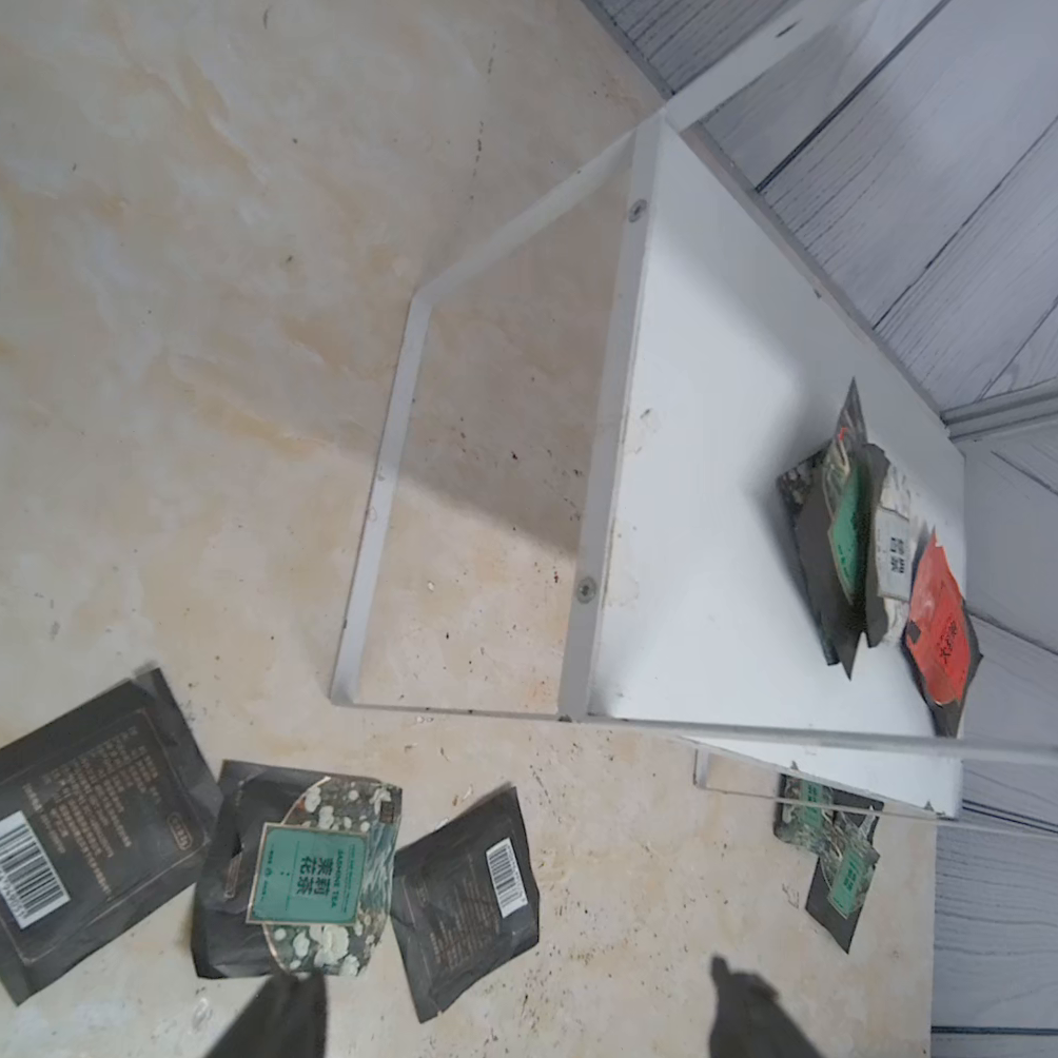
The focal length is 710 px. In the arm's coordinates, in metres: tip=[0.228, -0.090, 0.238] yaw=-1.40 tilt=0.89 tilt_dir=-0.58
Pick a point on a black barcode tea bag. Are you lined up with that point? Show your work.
Black barcode tea bag: at (62, 833)
Spot straight below the gripper: (106, 802)
Error right in the image ≈ -0.014 m
Error up in the image ≈ -0.009 m
Image right, in the arm's axes = (cos(yaw), sin(yaw)) = (cos(-1.40), sin(-1.40)) = (0.170, -0.985)
Image up, in the arm's axes = (-sin(yaw), cos(yaw)) = (0.985, 0.170)
Move = error right × image right + error up × image up = -0.014 × (0.170, -0.985) + (-0.009) × (0.985, 0.170) = (-0.011, 0.012) m
New position = tip + move = (0.228, -0.090) + (-0.011, 0.012) = (0.217, -0.078) m
Length of the move = √((-0.011)² + 0.012²) = 0.016 m
Lined up (within 0.02 m)? 0.016 < 0.02, so yes
